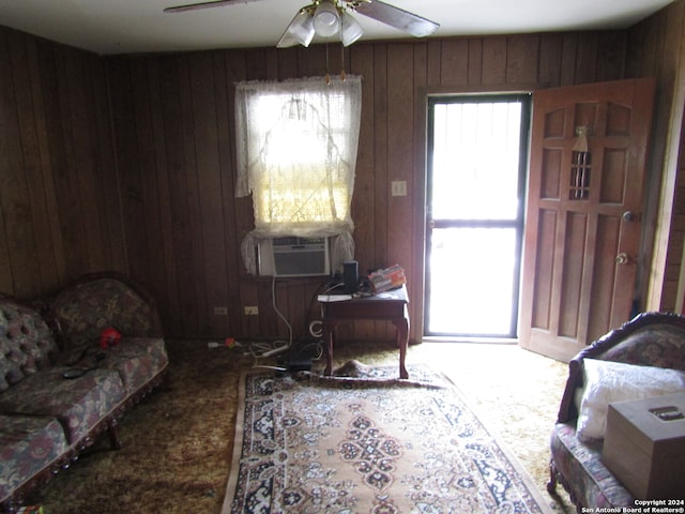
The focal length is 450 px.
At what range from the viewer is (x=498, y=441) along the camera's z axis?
2342mm

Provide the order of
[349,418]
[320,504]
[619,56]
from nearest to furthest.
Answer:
[320,504] < [349,418] < [619,56]

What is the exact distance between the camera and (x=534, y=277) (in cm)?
336

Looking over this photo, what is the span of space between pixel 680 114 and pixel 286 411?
2.83 metres

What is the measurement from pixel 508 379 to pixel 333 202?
1.77 metres

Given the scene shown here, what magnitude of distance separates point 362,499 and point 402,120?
8.29 ft

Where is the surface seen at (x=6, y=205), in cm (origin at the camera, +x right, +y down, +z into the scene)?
(-200, -31, 268)

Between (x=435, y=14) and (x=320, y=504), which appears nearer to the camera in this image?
(x=320, y=504)

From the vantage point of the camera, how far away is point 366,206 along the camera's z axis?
350 centimetres

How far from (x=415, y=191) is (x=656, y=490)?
2.41 meters

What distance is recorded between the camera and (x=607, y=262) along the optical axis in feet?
9.86

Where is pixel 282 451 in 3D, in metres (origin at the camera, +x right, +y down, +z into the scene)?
(-0.31, 1.00, 2.30)

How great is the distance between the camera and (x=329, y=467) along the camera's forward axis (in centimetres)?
217

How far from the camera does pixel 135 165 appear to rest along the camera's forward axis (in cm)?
361

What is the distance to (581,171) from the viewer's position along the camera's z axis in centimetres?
303

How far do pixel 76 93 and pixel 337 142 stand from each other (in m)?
1.91

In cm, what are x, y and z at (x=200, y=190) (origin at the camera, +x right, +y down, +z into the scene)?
(-114, -54, 360)

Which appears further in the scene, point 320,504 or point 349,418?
point 349,418

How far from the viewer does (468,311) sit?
4121 millimetres

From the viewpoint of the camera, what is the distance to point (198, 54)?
3404 millimetres

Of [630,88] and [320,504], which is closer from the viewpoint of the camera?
[320,504]

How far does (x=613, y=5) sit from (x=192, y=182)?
3077 millimetres

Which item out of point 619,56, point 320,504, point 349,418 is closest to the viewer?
point 320,504
